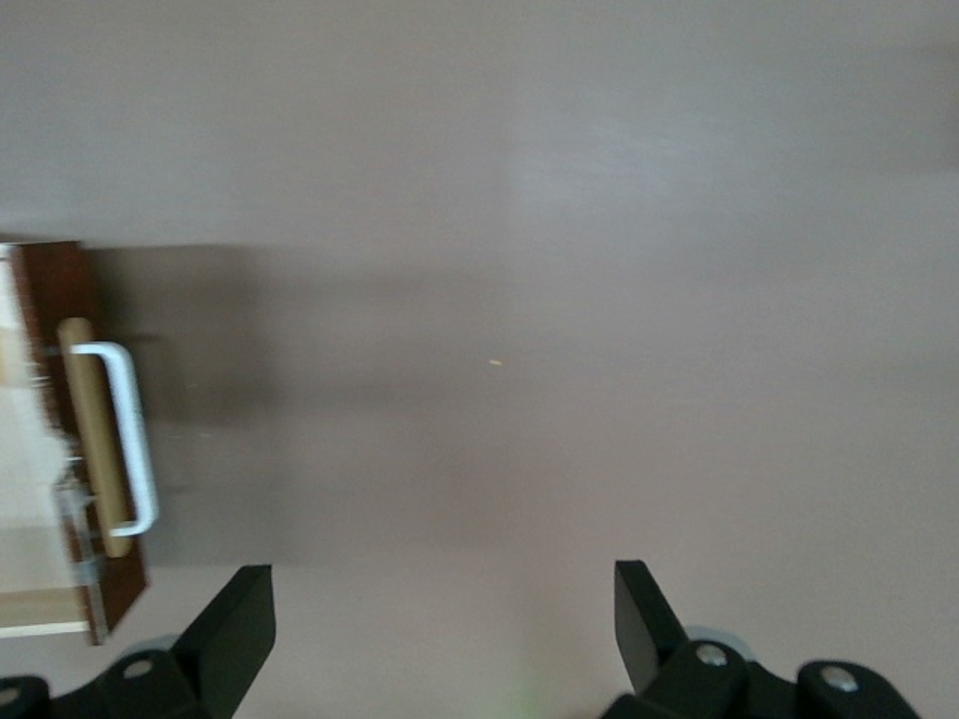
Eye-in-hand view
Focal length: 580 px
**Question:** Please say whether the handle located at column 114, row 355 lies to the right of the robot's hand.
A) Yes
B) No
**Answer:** B

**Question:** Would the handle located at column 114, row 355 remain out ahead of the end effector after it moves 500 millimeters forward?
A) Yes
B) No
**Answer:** B

